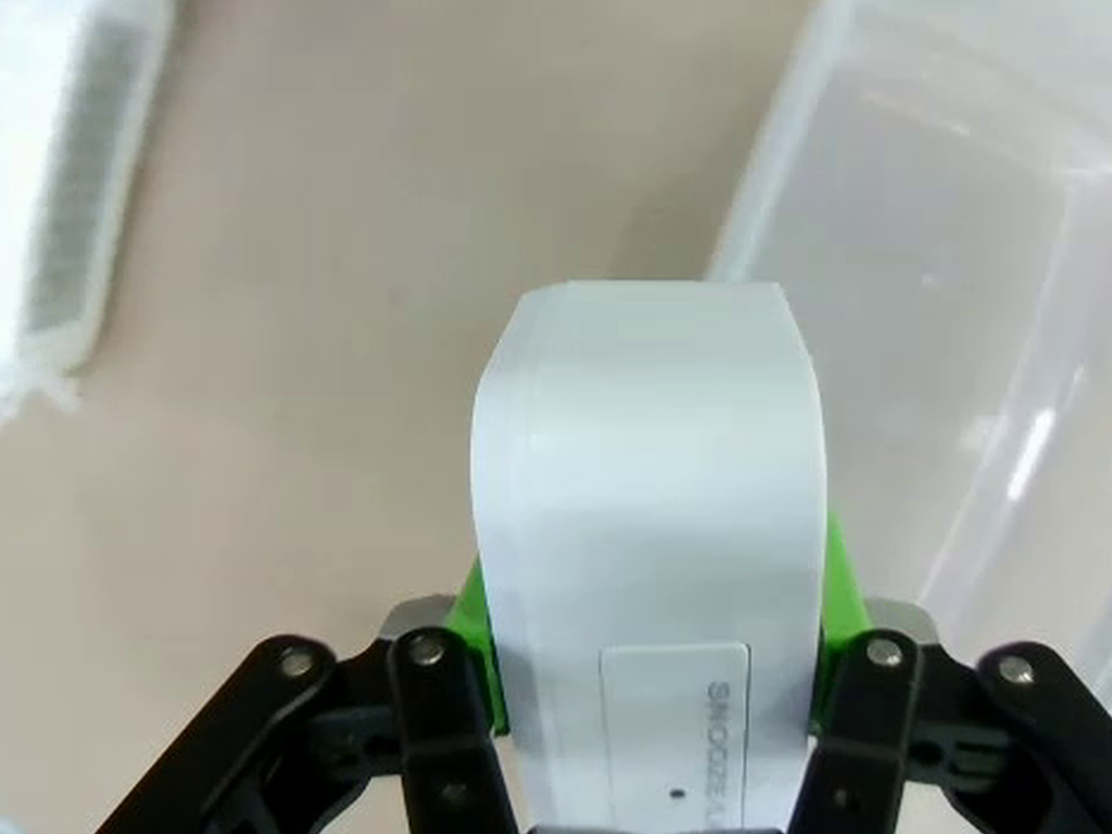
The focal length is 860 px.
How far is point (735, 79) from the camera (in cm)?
31.8
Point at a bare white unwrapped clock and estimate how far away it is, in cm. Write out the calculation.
Pixel: (654, 500)
Endpoints: (481, 559), (823, 559)
Apparent size = 823 − 481 = 342 px
True size ≈ 4.3 cm
Distance = focal length × true size / apparent size = 860 × 4.3 / 342 = 10.8 cm
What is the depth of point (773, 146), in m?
0.223
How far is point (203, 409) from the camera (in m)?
0.318
